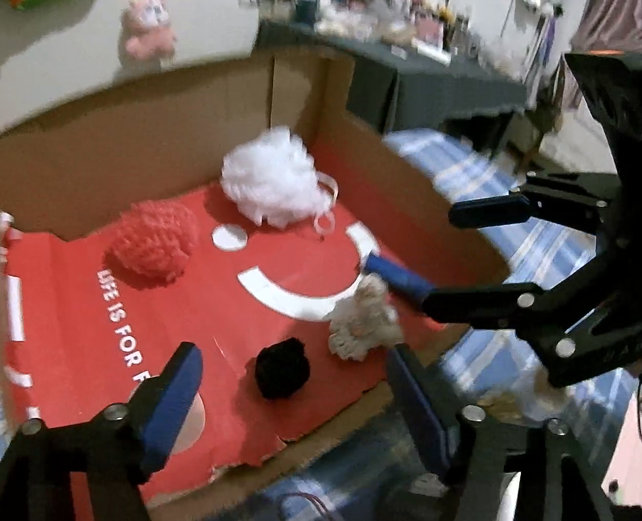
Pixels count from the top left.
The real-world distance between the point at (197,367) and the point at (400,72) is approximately 797 millimetres.
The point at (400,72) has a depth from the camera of 669 millimetres.
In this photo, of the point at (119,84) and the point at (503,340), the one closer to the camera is the point at (119,84).
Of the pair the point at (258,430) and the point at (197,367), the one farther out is the point at (258,430).
